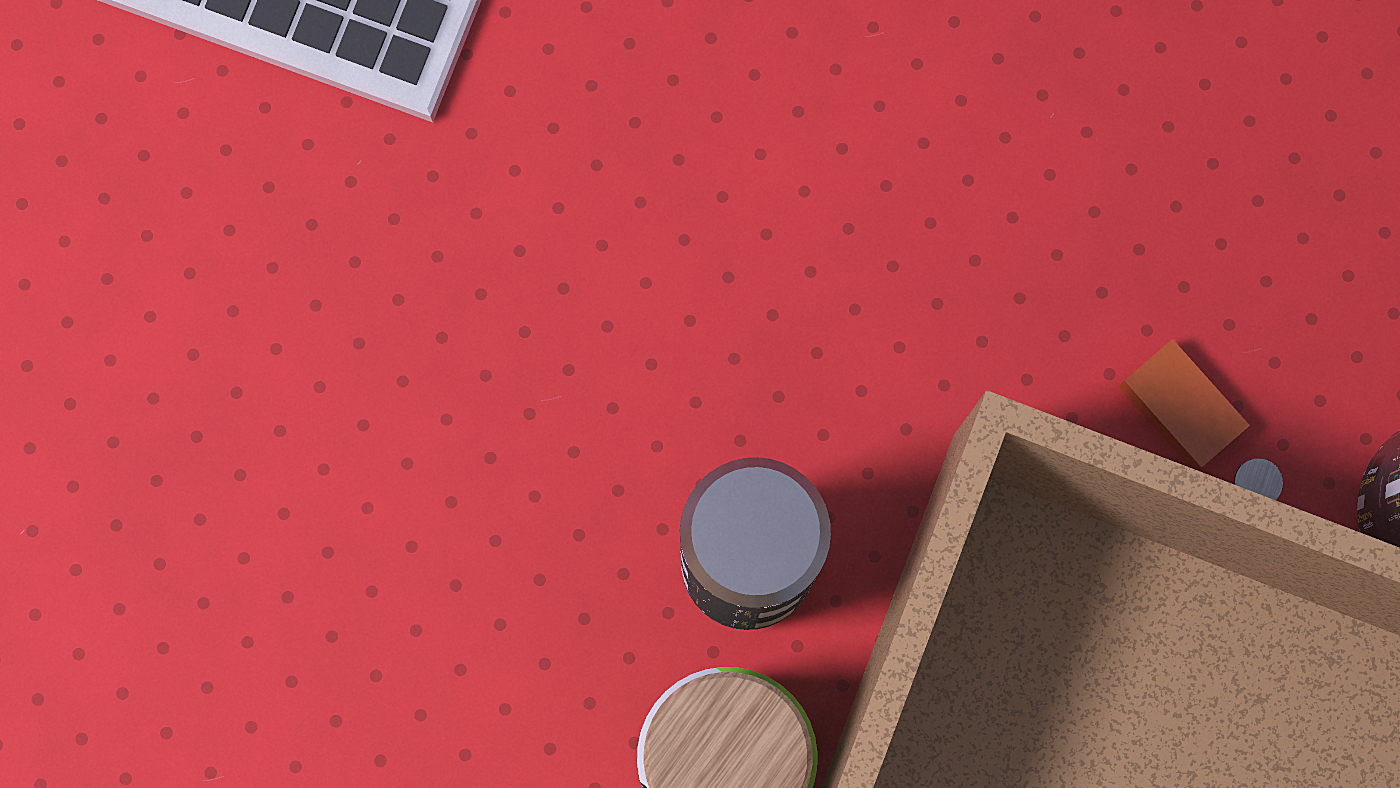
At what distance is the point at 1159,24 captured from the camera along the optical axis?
1.087 m

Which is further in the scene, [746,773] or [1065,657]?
[1065,657]

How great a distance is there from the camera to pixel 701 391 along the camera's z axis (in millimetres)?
1064

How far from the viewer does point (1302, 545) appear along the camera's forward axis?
0.935 meters

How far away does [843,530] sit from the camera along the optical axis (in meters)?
1.055

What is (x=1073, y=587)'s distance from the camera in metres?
1.049

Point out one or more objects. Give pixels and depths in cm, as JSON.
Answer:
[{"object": "block", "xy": [1183, 405], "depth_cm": 104.8}, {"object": "coin", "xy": [1260, 478], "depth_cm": 105.7}]

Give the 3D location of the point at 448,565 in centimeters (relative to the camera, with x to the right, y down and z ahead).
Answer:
(-10.0, 6.9, 105.3)

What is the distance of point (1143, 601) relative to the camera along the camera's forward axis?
1048 mm

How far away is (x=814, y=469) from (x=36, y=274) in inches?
12.81

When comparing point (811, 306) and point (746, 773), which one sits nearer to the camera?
point (746, 773)

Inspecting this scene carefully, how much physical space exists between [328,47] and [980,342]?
29.0cm

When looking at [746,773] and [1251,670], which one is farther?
[1251,670]

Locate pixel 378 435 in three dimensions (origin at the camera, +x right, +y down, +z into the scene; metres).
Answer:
(-0.129, 0.017, 1.060)

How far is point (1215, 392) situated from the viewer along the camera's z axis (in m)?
1.048

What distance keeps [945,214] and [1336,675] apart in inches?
9.50

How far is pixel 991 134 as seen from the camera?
1080 millimetres

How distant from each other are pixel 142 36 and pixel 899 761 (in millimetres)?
427
